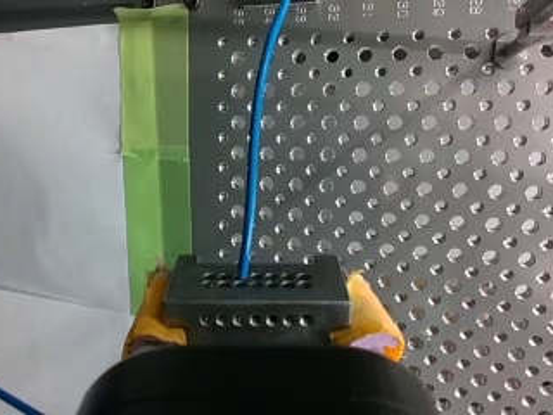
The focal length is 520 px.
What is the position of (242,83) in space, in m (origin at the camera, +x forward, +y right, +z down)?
(0.340, -0.022, -0.080)

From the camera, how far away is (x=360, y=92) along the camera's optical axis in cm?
32.7

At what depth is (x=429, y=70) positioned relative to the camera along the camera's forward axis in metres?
0.316

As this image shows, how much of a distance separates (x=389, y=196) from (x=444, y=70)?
8.0cm

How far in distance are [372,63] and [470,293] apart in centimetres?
15.4

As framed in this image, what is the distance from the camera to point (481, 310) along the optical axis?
331 mm

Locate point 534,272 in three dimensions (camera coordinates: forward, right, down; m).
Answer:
(0.321, 0.154, 0.039)

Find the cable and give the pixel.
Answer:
(251, 173)

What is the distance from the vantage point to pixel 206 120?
1.146 feet

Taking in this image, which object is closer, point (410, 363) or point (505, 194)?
point (505, 194)

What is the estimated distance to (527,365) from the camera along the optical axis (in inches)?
13.00

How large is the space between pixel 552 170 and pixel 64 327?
35.9cm

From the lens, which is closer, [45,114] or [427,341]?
[427,341]

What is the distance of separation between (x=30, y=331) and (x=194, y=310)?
35.0 centimetres

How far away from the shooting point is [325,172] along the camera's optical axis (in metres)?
0.338

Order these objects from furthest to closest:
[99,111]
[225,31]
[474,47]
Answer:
[99,111]
[225,31]
[474,47]

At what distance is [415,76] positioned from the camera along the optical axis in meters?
0.318

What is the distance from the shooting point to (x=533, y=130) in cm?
30.9

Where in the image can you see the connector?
[256, 300]
